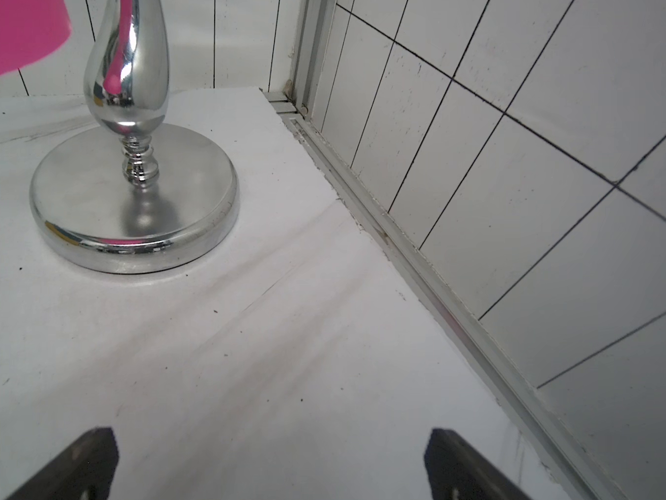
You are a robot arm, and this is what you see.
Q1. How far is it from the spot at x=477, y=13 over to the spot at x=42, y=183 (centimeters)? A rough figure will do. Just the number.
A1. 34

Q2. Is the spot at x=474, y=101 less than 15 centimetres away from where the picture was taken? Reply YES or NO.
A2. NO.

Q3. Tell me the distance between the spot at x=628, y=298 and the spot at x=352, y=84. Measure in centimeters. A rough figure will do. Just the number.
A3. 31

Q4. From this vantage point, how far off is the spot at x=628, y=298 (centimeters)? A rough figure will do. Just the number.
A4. 24

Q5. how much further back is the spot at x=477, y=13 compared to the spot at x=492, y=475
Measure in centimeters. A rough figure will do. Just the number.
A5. 20

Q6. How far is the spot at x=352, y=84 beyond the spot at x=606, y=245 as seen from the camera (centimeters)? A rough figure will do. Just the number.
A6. 16

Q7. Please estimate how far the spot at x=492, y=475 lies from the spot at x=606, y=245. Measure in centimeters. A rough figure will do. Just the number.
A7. 21

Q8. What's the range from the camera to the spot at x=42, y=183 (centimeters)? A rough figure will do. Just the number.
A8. 20

